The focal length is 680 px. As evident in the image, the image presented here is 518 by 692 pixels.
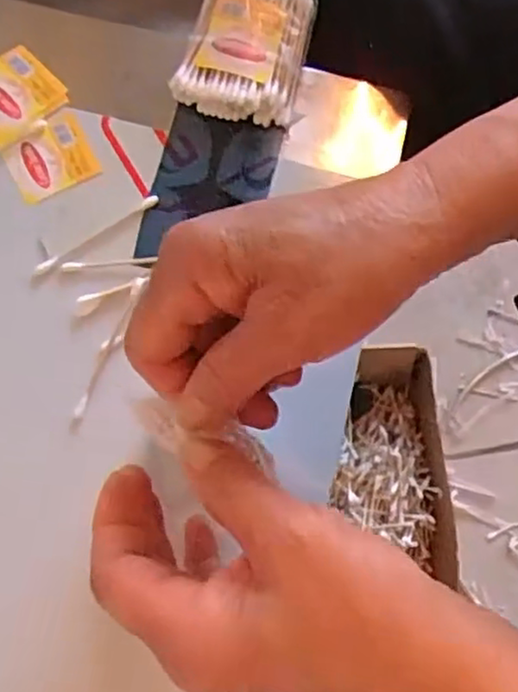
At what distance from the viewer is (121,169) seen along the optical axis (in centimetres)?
35.8

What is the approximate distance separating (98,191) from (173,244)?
15.6cm

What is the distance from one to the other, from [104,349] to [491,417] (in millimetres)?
579

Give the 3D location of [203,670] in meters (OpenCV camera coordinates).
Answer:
(-0.017, 0.097, 0.207)

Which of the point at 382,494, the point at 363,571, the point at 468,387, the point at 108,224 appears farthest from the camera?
the point at 468,387

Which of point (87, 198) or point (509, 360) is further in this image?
point (509, 360)

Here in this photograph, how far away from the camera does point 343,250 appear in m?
0.21

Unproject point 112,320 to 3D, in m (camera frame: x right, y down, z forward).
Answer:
(-0.072, -0.013, 0.338)

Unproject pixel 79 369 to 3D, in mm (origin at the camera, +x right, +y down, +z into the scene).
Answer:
(-89, 11, 339)

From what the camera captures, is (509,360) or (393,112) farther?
(509,360)

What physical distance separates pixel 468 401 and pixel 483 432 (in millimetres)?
40

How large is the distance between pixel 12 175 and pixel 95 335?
9.9 cm

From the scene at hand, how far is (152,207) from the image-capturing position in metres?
0.35

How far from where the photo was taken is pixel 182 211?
356 millimetres

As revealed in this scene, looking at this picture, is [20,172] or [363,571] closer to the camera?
[363,571]

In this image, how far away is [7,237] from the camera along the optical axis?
13.82 inches

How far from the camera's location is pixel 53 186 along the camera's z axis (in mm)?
356

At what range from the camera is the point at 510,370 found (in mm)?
808

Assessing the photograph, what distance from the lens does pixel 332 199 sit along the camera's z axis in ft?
0.71

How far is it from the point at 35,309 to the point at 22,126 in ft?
0.33

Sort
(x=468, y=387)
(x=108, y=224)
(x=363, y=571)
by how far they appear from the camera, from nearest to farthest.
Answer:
(x=363, y=571) < (x=108, y=224) < (x=468, y=387)

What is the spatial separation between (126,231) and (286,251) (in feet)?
0.54

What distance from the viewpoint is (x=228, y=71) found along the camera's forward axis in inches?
13.95
